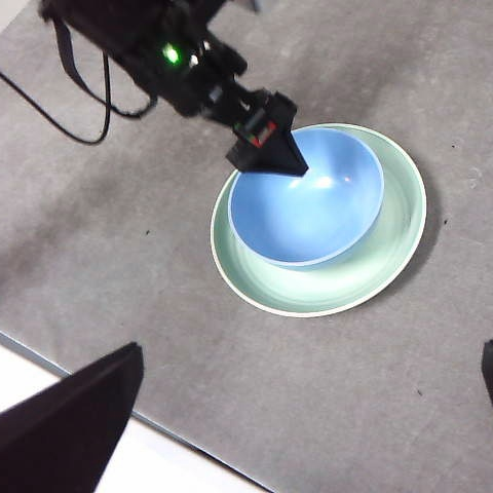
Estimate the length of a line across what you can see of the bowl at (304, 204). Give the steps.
Physical span ≈ 13.4 cm
Edges: (246, 247), (372, 151)
Apparent span = √((372 - 246)² + (247 - 151)²) = 158 px
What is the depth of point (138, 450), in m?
0.38
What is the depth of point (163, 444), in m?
0.38
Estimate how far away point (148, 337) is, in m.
0.43
